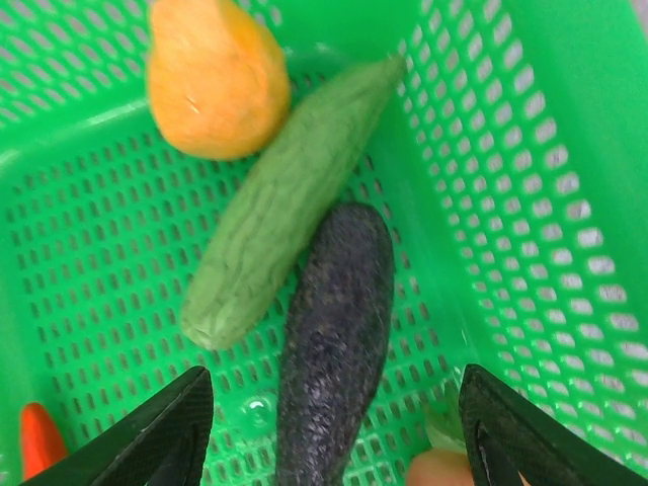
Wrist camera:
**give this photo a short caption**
gripper over a basket of produce

**From where this photo was taken, how far away is the cucumber near 278,222? A rough figure will do.**
6 inches

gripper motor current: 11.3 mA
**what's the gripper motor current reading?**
the gripper motor current reads 11.3 mA.

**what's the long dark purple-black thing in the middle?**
it looks like an eggplant.

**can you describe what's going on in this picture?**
the camera is looking down into a green plastic basket with holes in it. inside are a long green cucumber, a dark eggplant-like item, a lumpy orange-yellow piece of produce and a few partly hidden red and orange items. two black gripper fingers poke in at the bottom.

**distance camera the eggplant near 339,324
A rough figure will do.**
5 inches

